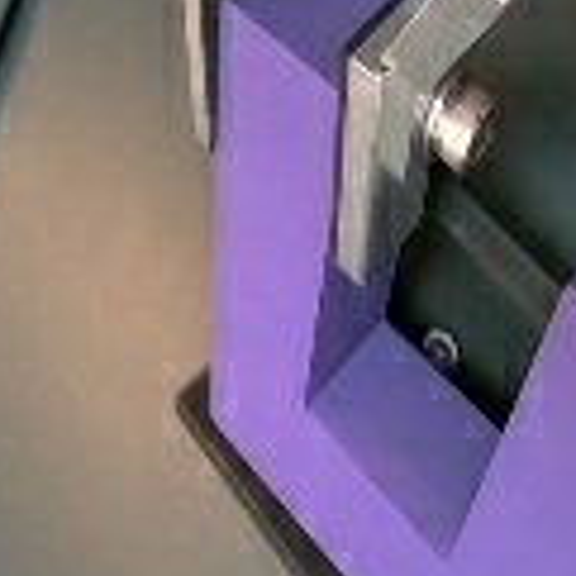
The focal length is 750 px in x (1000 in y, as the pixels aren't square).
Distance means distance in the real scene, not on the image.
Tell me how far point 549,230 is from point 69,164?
0.17m

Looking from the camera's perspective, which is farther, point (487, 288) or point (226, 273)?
point (487, 288)

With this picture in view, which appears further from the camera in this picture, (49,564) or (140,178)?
(49,564)

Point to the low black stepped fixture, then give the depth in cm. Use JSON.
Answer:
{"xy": [478, 311], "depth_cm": 20.1}

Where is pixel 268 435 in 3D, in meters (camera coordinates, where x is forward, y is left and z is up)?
(0.184, 0.005, -0.028)

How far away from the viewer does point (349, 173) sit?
0.12 metres

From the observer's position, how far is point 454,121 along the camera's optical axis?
0.11 m

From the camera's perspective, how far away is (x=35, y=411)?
0.29 m

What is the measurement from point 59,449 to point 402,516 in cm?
16.8

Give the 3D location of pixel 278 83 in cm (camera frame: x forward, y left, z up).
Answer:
(13.1, 0.2, 2.7)

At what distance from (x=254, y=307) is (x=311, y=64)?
5.3 centimetres

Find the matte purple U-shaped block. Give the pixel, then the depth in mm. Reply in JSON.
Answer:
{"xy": [430, 383], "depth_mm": 177}

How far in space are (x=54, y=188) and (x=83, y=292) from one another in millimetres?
34

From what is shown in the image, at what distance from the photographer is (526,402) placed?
0.392 feet

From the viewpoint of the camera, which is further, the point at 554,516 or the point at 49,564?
the point at 49,564

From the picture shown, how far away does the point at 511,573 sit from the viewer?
5.46 inches

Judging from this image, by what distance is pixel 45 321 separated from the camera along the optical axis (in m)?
0.29

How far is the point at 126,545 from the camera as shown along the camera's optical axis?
267mm

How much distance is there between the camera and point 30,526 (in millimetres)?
290
